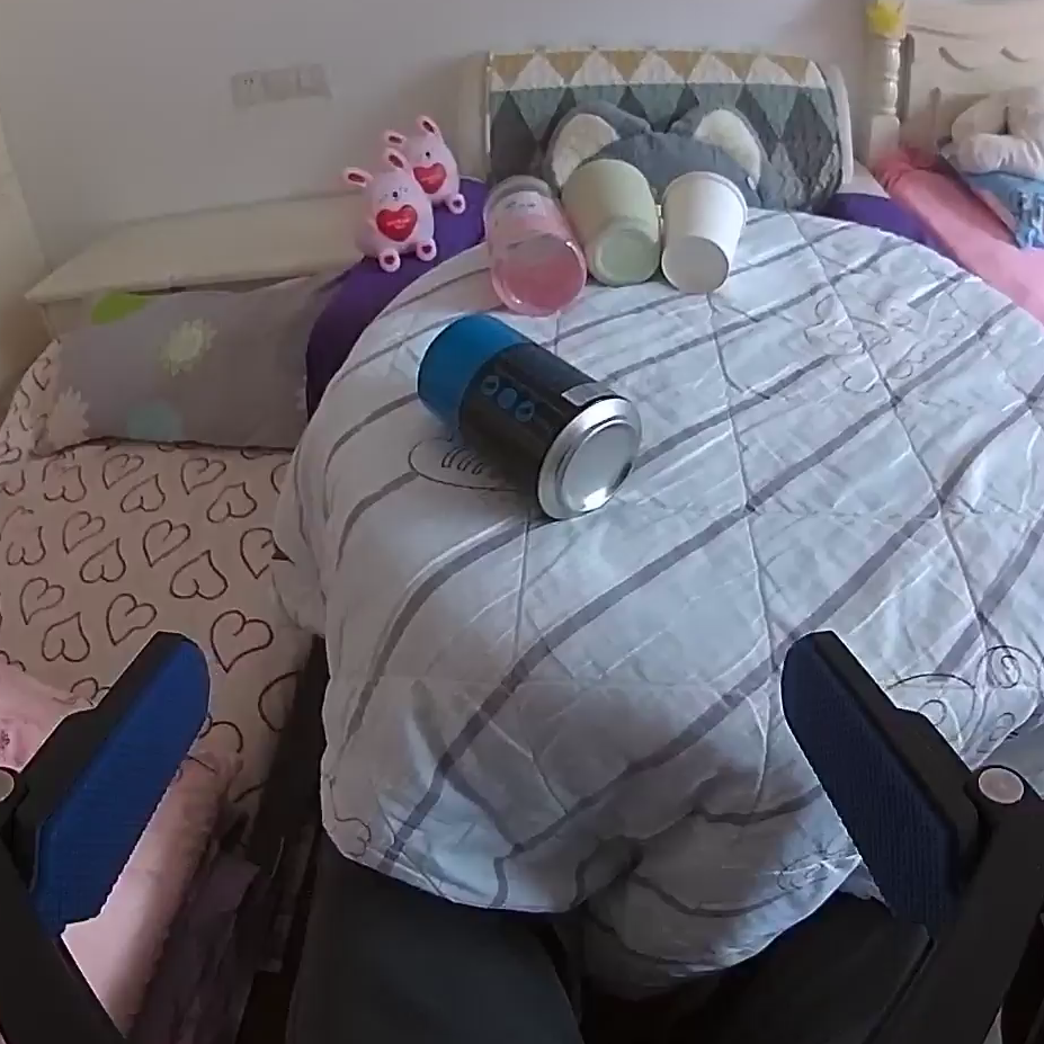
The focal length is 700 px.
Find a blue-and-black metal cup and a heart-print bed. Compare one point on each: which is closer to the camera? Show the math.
Blue-and-black metal cup: at (532, 419), depth ~ 31.7 cm
Heart-print bed: at (101, 532), depth ~ 99.4 cm
Compare the depths: 31.7 < 99.4
Answer: blue-and-black metal cup
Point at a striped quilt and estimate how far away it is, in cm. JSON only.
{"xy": [788, 509], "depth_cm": 32.3}
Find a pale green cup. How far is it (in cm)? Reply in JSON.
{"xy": [610, 219], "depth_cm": 49.7}
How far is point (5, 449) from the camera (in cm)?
118.6
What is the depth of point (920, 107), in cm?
113.7
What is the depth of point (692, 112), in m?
1.08
